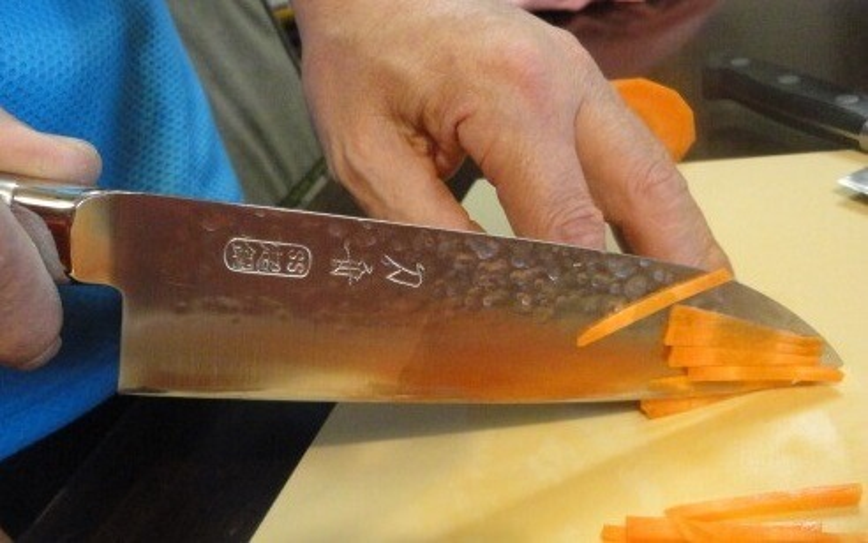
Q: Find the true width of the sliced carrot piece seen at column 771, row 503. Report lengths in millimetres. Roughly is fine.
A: 5mm
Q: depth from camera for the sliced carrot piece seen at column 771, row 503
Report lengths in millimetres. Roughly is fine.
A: 382mm
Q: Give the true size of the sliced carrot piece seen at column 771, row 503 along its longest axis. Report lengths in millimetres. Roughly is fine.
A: 46mm
